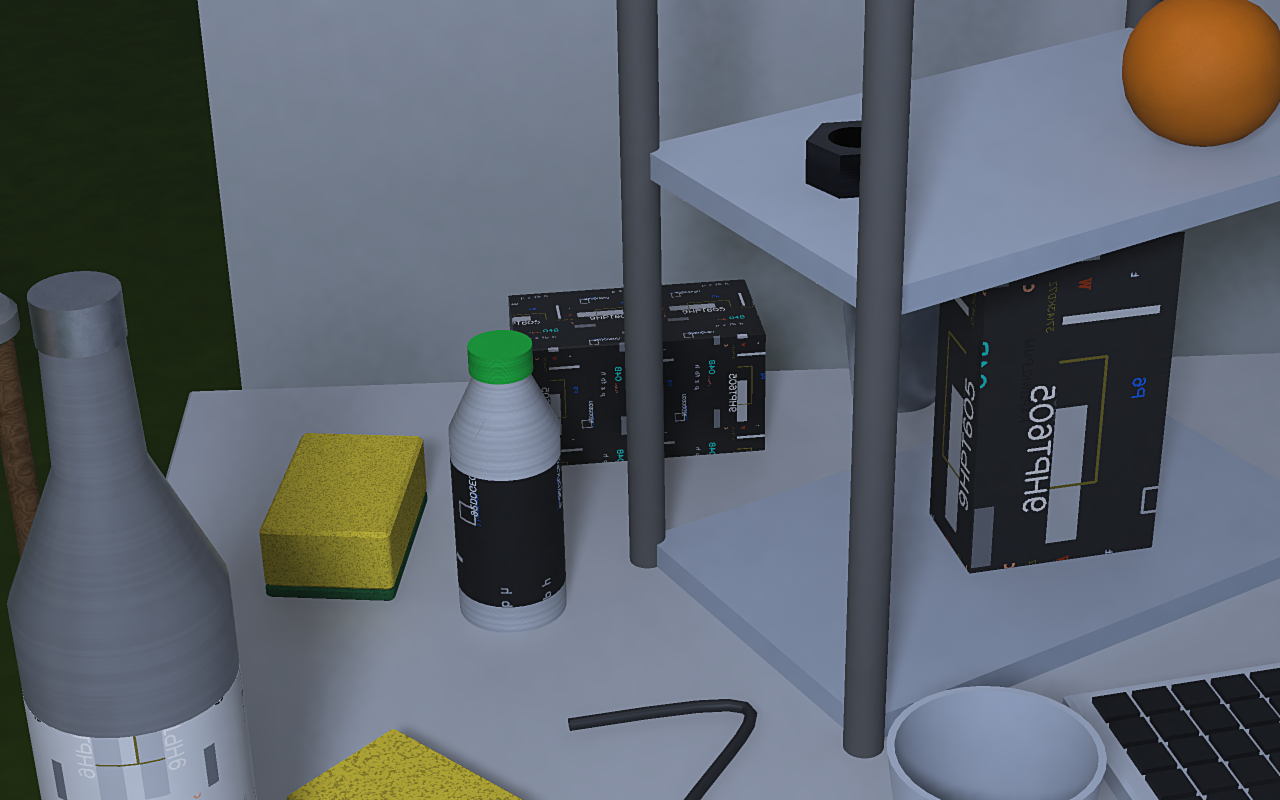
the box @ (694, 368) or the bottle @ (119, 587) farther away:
The box
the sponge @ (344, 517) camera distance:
112 cm
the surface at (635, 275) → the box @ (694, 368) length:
16 cm
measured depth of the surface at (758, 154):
104 cm
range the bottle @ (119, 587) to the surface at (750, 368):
52 cm
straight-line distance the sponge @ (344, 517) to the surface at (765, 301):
54 cm
